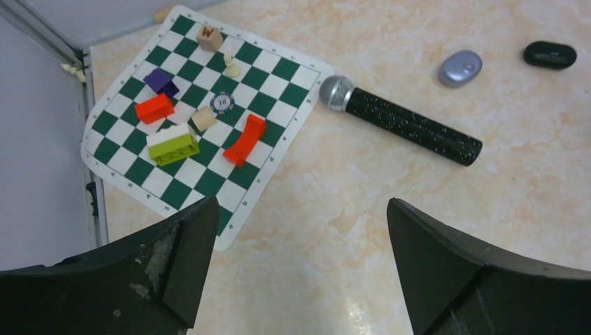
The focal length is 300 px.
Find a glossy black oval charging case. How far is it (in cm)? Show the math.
Position in the image: (548, 55)
Edges: (547, 68), (552, 42)
Span in pixels = sqrt((552 - 547)^2 + (68 - 42)^2) = 26 px
Real span ≈ 3.7 cm
Distance from the camera = focal length * real span / span in pixels = 300 * 3.7 / 26 = 42.7 cm
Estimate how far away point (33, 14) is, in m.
0.498
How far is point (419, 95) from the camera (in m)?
0.459
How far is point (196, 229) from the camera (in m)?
0.120
